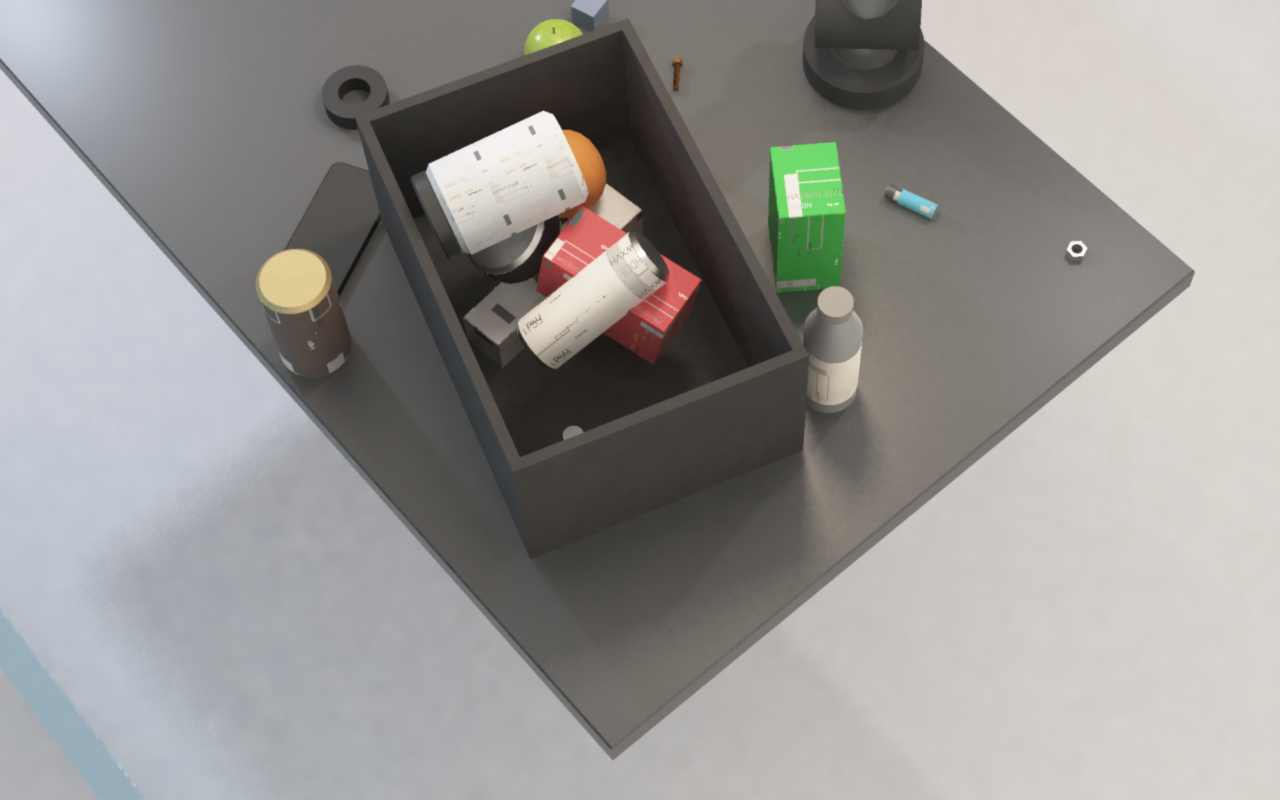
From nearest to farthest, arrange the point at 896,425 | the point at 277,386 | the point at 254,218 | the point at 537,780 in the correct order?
the point at 896,425
the point at 254,218
the point at 537,780
the point at 277,386

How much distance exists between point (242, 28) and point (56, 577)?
2.861ft

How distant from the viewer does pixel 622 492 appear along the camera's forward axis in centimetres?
183.1

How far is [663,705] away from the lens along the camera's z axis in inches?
70.91

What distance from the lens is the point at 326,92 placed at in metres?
2.090

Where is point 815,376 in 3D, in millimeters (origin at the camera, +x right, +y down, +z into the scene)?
(152, -20, 1875)

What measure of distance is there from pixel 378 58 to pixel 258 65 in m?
0.119

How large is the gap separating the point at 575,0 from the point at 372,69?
21.0 centimetres

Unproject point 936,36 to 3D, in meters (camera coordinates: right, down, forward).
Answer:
(0.419, -0.513, 3.047)

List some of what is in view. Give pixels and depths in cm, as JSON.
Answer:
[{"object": "can", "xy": [592, 300], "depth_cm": 182.5}, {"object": "box", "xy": [806, 216], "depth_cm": 187.6}]

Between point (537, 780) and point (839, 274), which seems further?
point (537, 780)

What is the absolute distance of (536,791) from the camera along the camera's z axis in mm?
2546

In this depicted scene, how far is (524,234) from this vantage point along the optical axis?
1890 millimetres

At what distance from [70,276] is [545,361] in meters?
1.273

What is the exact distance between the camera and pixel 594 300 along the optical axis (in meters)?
1.824

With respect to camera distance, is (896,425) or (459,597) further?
(459,597)

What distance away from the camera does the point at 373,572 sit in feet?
8.817

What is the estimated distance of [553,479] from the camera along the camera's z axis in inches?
69.21
